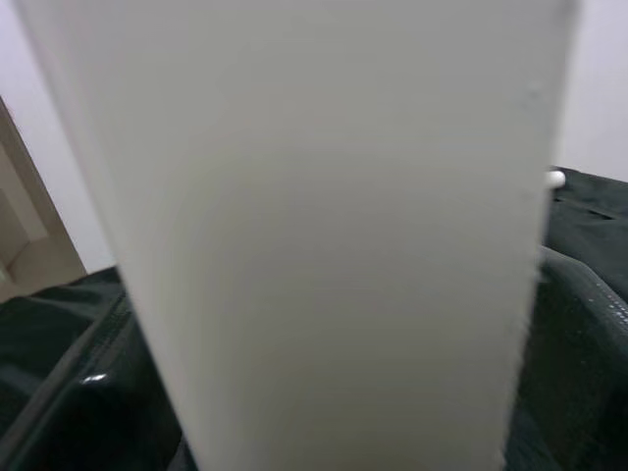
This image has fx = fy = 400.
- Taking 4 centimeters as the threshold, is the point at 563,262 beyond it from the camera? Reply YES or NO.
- YES.
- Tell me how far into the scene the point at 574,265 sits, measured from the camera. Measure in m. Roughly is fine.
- About 0.07 meters.
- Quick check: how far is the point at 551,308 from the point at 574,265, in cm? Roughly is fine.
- About 1 centimeter.
